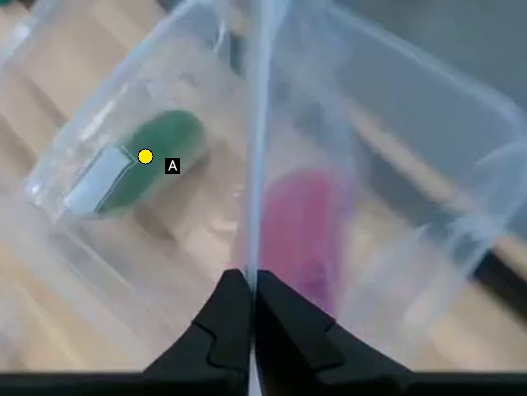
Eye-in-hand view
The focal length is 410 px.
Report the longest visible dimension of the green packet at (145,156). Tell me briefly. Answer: 142 mm.
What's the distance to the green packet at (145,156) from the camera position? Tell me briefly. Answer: It's about 356 mm away.
